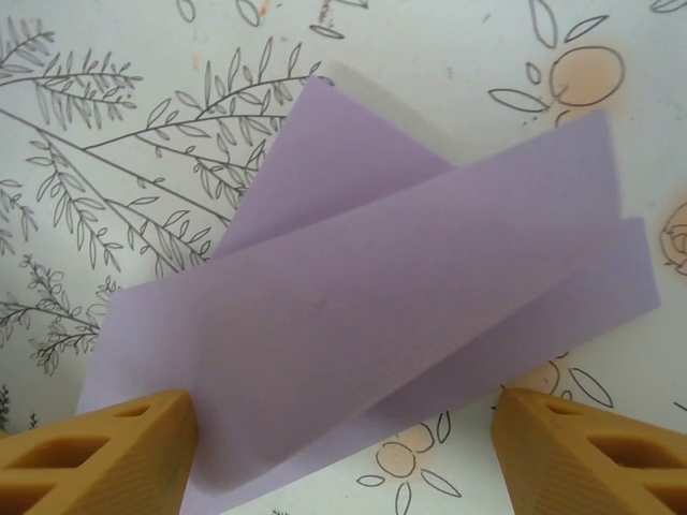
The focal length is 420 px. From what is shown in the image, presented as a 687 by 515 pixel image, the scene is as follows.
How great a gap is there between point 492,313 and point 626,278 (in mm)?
27

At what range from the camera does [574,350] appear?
0.088 m

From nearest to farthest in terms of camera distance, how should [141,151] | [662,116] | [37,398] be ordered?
[662,116] → [141,151] → [37,398]

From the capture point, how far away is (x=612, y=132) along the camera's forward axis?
3.15 inches

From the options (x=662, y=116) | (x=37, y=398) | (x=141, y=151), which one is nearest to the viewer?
(x=662, y=116)

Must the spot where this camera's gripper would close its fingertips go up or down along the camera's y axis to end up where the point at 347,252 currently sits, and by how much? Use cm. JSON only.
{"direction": "up", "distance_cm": 3.5}

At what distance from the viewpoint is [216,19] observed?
9.5 centimetres

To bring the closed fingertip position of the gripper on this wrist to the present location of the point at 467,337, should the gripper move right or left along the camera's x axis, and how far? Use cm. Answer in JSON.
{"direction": "right", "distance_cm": 2.4}

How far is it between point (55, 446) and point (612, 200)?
0.109 metres

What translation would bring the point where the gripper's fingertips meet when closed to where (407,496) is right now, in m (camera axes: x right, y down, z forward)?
(0.015, 0.024, 0.008)

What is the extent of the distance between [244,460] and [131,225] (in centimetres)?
6.5

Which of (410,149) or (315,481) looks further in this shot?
(315,481)

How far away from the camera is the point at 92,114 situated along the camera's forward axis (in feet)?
0.351

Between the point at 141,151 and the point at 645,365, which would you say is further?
the point at 141,151

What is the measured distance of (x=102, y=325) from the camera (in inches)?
4.29

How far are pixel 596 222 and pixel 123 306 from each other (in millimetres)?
108

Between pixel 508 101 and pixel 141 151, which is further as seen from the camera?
pixel 141 151

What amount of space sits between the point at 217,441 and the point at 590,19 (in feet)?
0.384

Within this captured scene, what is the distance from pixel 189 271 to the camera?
99 mm

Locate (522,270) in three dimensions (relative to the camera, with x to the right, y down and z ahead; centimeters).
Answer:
(3.4, 0.3, 8.1)

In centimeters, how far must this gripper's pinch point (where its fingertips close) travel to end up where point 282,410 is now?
1.4

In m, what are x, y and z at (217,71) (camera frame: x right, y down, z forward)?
(-0.029, -0.043, 0.097)

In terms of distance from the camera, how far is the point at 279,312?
0.092m

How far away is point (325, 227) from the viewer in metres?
0.090

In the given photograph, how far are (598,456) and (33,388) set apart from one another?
14.7 cm

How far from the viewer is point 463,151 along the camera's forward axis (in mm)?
87

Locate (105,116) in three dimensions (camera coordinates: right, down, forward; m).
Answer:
(-0.060, -0.036, 0.106)
